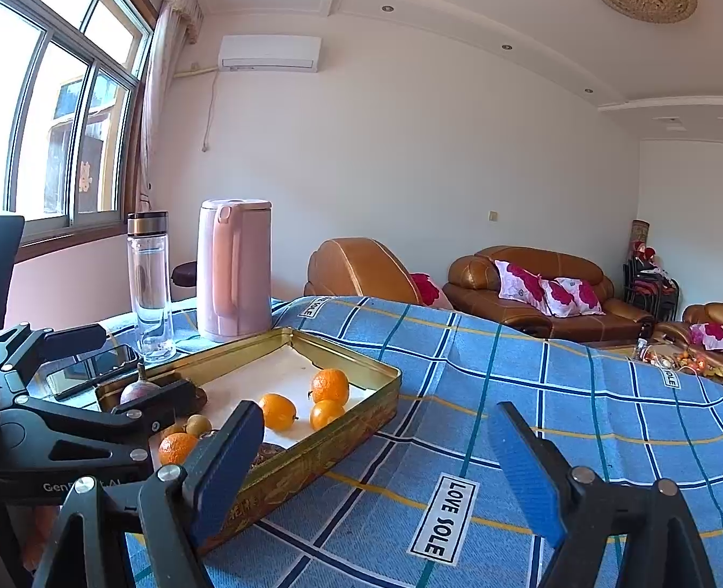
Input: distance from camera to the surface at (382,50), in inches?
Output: I'd say 88.0 inches.
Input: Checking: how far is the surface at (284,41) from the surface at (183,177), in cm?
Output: roughly 131.2 centimeters
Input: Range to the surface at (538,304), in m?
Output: Its depth is about 2.217 meters.
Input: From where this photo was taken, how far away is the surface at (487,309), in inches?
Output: Estimated at 85.4 inches.
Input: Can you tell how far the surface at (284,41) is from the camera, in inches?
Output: Maybe 75.7 inches.
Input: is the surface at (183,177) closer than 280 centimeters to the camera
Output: yes
